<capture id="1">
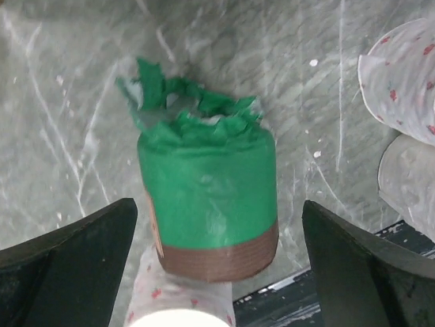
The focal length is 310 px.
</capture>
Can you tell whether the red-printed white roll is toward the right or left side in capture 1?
right
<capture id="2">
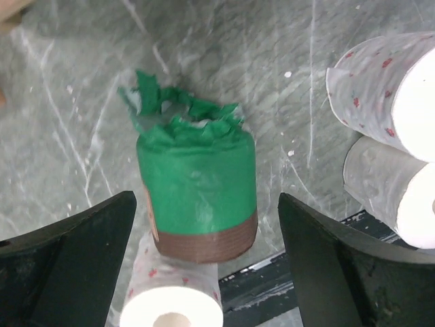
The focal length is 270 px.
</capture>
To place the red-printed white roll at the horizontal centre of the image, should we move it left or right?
left
